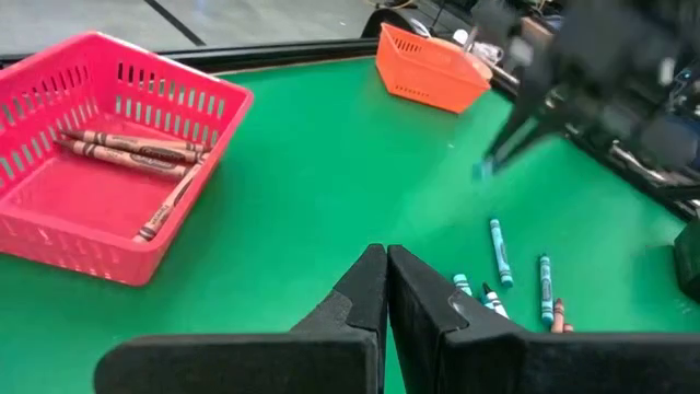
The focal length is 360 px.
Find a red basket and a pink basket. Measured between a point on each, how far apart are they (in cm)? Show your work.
Red basket: pixel (429, 72), depth ≈ 47.6 cm
Pink basket: pixel (95, 85), depth ≈ 25.0 cm
Difference across the image ≈ 30.0 cm
Depth difference = 47.6 - 25.0 = 22.6 cm
Straight-line distance = √(difference across the image² + depth difference²) = √(30.0² + 22.6²) = 37.6 cm
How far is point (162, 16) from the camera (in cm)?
194.2
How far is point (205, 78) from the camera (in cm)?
25.4
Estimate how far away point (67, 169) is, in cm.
22.2
